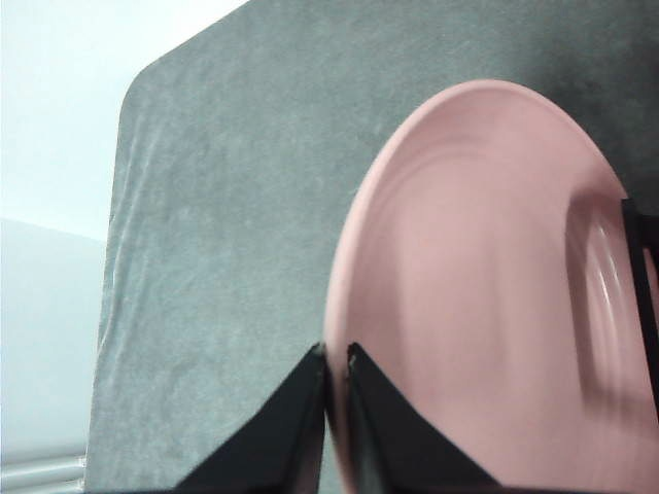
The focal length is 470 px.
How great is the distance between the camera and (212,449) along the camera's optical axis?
0.41m

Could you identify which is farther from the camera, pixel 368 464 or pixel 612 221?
pixel 612 221

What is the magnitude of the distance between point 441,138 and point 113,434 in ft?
1.60

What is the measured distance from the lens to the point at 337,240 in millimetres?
378

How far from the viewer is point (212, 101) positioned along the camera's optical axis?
51.9 centimetres

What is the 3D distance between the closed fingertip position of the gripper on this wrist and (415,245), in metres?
0.06

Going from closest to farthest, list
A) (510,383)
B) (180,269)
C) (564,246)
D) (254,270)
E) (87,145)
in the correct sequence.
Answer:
(510,383) → (564,246) → (254,270) → (180,269) → (87,145)

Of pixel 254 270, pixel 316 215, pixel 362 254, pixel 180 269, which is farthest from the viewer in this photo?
pixel 180 269

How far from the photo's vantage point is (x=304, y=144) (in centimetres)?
42.2

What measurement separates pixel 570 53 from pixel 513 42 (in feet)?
0.13

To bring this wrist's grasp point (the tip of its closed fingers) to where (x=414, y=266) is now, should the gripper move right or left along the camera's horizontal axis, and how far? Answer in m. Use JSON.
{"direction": "right", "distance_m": 0.025}

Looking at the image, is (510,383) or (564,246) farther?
(564,246)

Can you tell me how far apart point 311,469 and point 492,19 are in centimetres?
34.0

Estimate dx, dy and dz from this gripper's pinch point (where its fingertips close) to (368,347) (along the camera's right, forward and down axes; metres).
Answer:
(0.008, 0.016, 0.000)

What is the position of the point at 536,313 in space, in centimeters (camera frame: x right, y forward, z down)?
(8.5, 20.0, 2.8)

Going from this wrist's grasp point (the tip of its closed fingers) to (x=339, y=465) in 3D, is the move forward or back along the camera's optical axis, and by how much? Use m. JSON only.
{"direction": "back", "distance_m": 0.018}

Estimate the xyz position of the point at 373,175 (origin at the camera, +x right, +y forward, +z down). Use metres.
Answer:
(0.010, 0.134, -0.021)

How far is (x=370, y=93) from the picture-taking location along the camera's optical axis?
38.9 centimetres

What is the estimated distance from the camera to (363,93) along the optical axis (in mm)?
393

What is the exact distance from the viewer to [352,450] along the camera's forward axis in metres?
0.10

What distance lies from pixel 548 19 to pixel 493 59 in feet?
0.13

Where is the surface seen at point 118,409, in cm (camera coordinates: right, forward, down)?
(-23.2, 50.0, 17.2)

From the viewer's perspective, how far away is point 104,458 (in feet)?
1.63

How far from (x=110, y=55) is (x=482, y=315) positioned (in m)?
0.60

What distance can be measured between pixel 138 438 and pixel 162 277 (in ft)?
0.54

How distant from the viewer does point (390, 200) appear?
154mm

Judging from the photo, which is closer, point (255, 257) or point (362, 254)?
point (362, 254)
